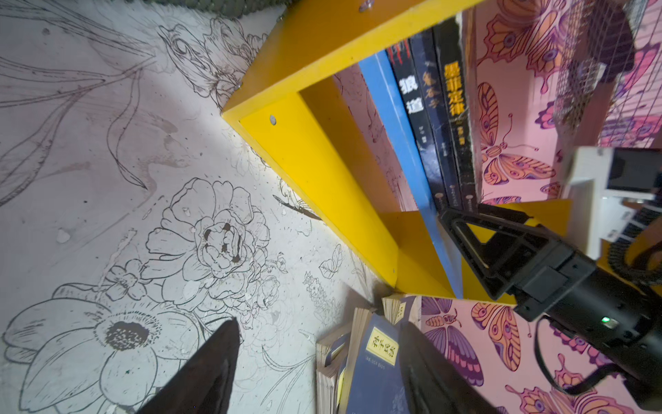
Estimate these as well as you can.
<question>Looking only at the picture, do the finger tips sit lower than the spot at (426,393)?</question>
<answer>no</answer>
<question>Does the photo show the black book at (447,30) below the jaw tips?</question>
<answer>no</answer>
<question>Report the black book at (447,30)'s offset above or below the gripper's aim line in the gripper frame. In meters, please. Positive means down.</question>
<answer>-0.110</answer>
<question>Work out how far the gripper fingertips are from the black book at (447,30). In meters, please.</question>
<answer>0.162</answer>
